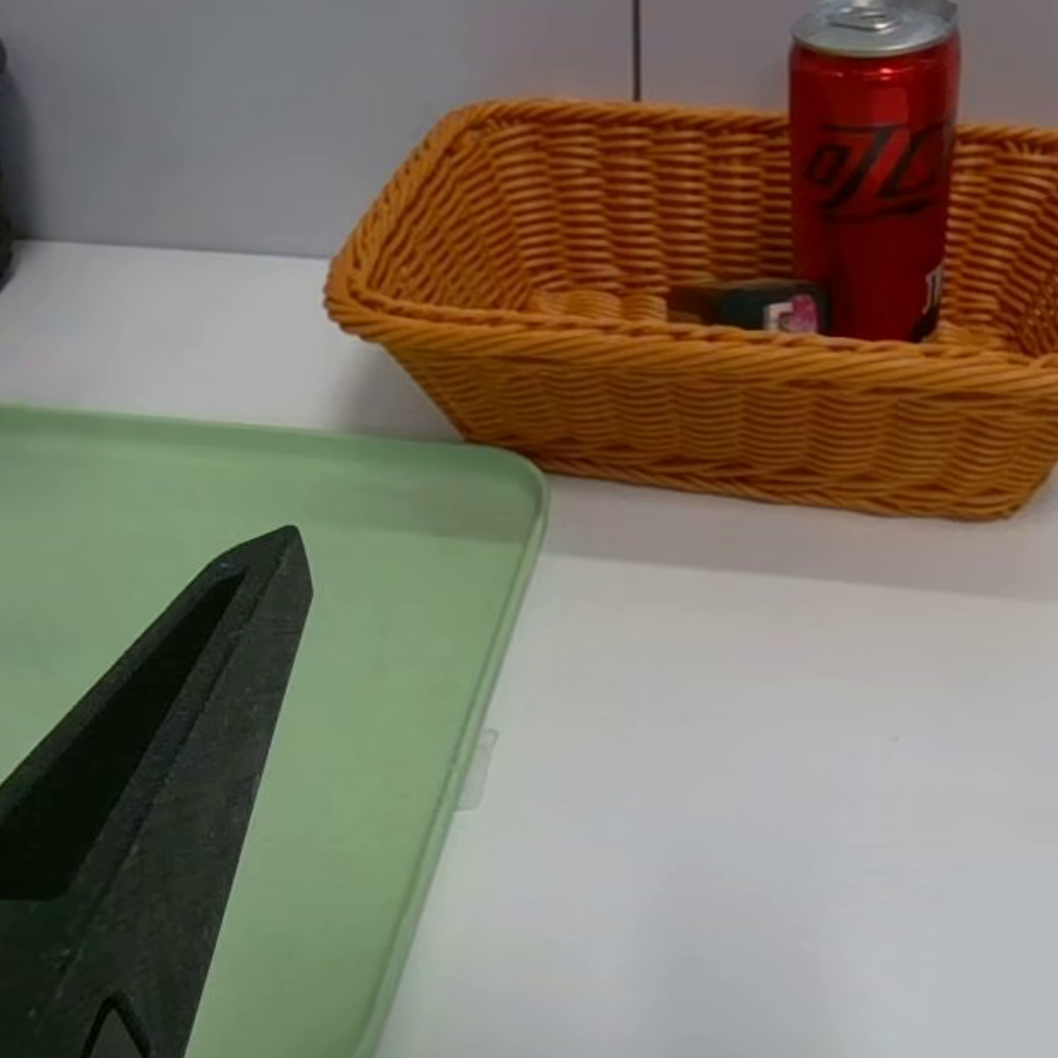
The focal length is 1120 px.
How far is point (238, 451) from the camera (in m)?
0.454
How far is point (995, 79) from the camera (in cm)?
46.7
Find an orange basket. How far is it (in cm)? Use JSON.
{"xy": [562, 206], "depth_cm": 51.4}
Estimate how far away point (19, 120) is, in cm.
55.5
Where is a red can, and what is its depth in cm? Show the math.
Pixel: (873, 69)
Endpoints: (791, 160), (947, 168)
Span in pixels = sqrt((947 - 791)**2 + (168 - 160)**2) = 156 px
True span ~ 5.2 cm
Depth = focal length * true span / span in pixels = 1120 * 5.2 / 156 = 37.3 cm
